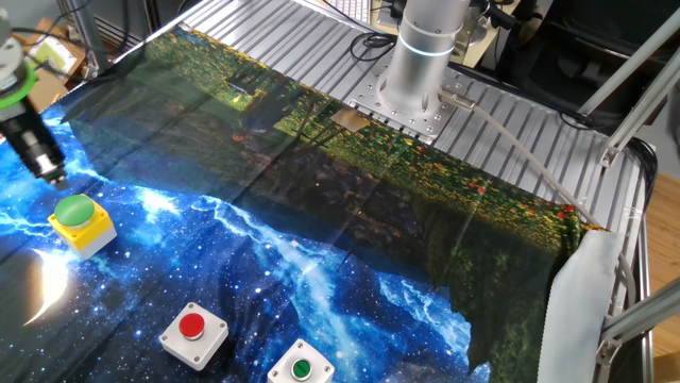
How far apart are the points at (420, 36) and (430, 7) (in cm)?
6.7
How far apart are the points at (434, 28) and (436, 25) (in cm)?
0.8
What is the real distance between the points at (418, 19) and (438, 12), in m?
0.05
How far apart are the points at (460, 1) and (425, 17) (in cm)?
7.2
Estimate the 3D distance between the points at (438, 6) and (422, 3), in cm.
3.3
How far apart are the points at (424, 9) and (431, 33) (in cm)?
5.3
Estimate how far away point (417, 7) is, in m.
0.96
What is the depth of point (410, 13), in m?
0.98
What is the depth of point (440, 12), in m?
0.94
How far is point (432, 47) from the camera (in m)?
1.01
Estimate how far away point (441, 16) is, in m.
0.95
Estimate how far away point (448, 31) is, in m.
0.98
